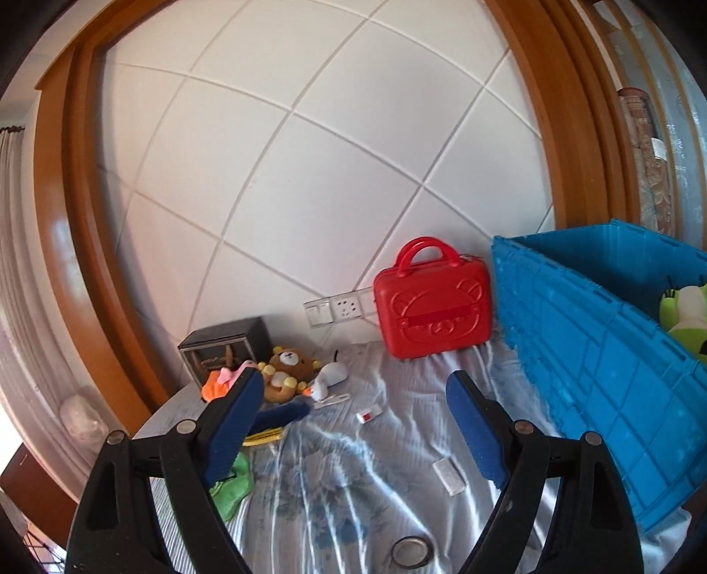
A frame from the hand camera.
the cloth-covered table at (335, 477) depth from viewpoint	41.2 cm
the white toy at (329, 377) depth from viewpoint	65.7 cm
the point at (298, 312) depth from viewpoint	80.3 cm
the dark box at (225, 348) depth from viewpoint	69.7 cm
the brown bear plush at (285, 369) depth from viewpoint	66.8 cm
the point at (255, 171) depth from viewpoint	65.6 cm
